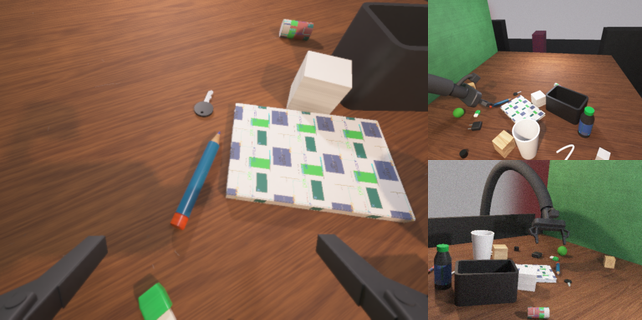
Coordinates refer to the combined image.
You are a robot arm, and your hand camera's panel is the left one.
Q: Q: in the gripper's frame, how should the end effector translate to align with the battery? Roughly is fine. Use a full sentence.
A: For a straight-on approach to the battery, shift the end effector 14 cm right and 21 cm up.
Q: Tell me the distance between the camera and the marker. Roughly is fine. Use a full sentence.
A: The camera sees the marker at a depth of 18 cm.
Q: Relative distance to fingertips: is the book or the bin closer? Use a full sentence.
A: Between the book and the bin, my fingertips are closest to the book.
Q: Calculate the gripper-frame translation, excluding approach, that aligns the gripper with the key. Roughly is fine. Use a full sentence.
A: In the plane at right angles to the fingers, the tool must move to align with the key by 1 cm left and 8 cm up.
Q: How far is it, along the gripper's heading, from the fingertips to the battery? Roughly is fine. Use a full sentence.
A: Along where the gripper points, the separation between its tips and the battery is 27 cm.
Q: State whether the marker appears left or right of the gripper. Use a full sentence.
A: Aligning the TCP with the marker requires a shift to the left.
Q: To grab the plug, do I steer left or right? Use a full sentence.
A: The side of the gripper that the plug is on is the left.
